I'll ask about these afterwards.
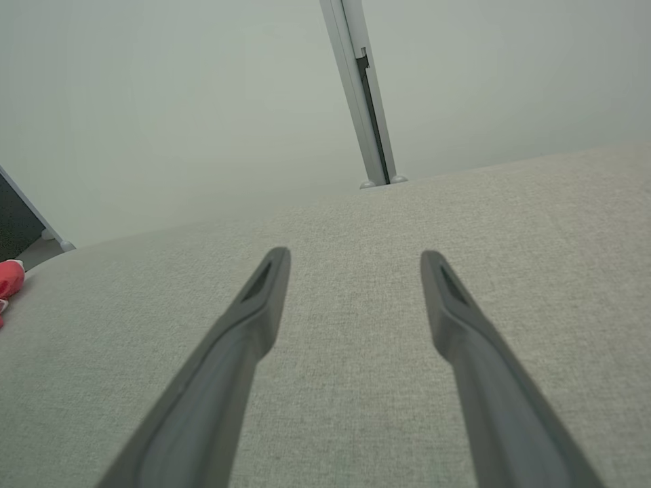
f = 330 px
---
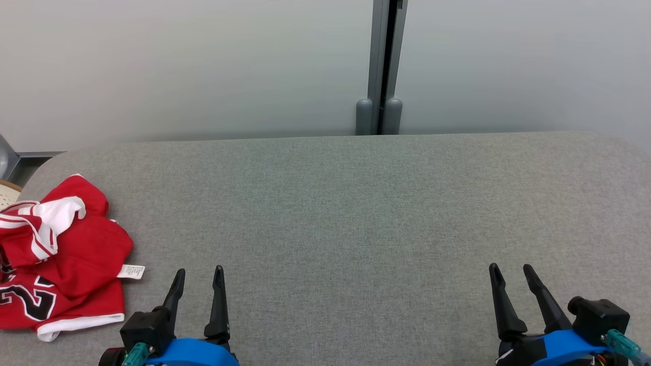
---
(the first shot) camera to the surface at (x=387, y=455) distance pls About 16.6 cm
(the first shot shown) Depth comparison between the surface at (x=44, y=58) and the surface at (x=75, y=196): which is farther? The surface at (x=75, y=196)
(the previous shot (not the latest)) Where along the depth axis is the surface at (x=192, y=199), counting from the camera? About 87.7 cm
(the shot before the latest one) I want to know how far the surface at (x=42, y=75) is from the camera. About 77.0 cm
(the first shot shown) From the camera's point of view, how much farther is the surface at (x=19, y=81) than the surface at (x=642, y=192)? About 53.4 cm
